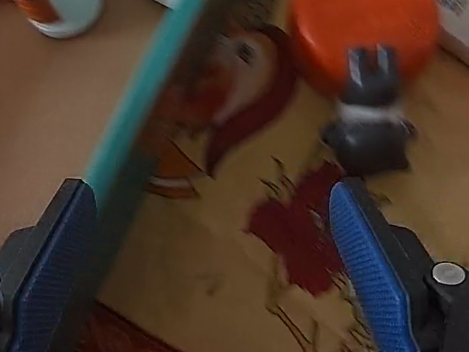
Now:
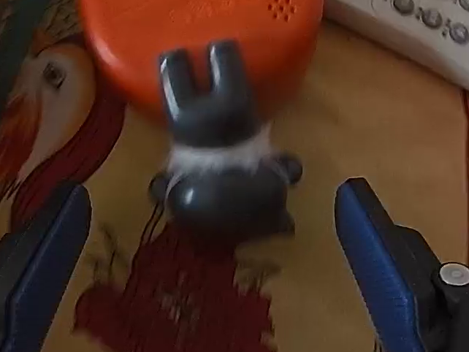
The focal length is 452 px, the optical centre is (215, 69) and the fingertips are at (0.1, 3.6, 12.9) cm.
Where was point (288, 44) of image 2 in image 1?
[419, 53]
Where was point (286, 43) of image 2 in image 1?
[418, 52]
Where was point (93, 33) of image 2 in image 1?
[302, 27]
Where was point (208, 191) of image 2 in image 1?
[367, 135]
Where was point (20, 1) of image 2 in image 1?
out of view
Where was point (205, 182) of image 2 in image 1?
[366, 129]
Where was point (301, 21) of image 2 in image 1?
[427, 40]
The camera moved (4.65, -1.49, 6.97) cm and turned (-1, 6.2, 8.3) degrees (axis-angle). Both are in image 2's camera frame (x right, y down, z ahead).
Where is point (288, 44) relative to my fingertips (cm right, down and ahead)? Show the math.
Same point in image 1: (419, 53)
Lens distortion: too large to triangulate
Estimated depth ≈ 11.9 cm
Right of the camera = (x − centre x) × depth / focal length = (288 − 215) × 11.9 / 452 = 1.9 cm
Down from the camera = (y − centre y) × depth / focal length = (44 − 69) × 11.9 / 452 = -0.7 cm
From the fingertips = (right, down, depth) − fingertips = (1.9, -0.7, 11.9) − (0.1, 3.6, 12.9) = (1.8, -4.3, -1.0) cm
Would closing now pinch that exact spot? no
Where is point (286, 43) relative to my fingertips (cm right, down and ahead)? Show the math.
Same point in image 1: (418, 52)
Lens distortion: too large to triangulate
Estimated depth ≈ 11.9 cm
Right of the camera = (x − centre x) × depth / focal length = (286 − 215) × 11.9 / 452 = 1.9 cm
Down from the camera = (y − centre y) × depth / focal length = (43 − 69) × 11.9 / 452 = -0.7 cm
From the fingertips = (right, down, depth) − fingertips = (1.9, -0.7, 11.9) − (0.1, 3.6, 12.9) = (1.8, -4.3, -1.0) cm
Would closing now pinch that exact spot? no
